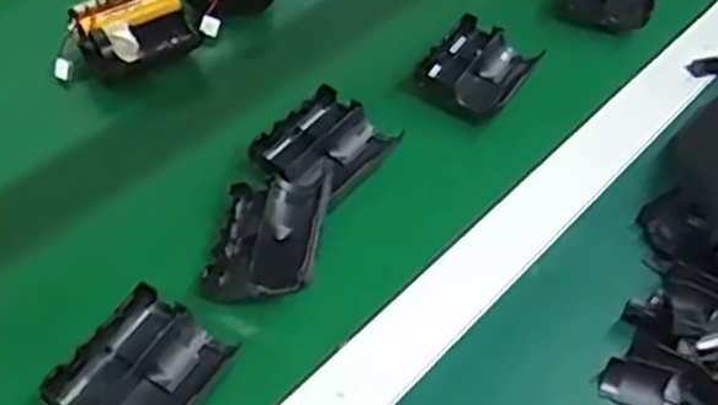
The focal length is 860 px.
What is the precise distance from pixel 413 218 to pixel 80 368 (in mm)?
236

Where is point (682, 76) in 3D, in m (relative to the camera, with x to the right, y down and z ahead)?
(0.238, -0.092, 0.646)

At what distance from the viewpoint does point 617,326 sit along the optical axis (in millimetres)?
500

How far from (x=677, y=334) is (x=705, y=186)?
4.30 inches

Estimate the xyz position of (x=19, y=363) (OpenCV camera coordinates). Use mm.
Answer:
(-197, 94, 491)

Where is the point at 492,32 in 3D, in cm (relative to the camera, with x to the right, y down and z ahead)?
(9.6, -12.3, 62.8)

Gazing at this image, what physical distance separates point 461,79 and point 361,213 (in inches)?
5.07

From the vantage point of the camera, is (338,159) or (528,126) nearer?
(338,159)

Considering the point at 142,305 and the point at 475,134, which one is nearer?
the point at 142,305

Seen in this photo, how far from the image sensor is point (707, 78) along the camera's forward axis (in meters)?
0.643

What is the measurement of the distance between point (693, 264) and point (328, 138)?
8.98 inches

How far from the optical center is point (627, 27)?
67.4 cm

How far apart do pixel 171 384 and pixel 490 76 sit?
32.1 cm

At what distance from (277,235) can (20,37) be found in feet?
1.425

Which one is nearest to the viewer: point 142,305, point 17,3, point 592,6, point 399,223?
point 142,305

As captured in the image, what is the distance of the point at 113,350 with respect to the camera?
17.14 inches

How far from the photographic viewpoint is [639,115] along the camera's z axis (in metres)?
0.662

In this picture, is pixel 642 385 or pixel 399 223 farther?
pixel 399 223

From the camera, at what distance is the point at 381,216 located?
1.856 feet

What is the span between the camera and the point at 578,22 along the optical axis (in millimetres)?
667

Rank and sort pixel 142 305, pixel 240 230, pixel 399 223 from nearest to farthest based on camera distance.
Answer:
pixel 142 305 → pixel 240 230 → pixel 399 223

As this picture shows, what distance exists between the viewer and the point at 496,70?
620 millimetres

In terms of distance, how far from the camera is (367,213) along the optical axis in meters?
0.565
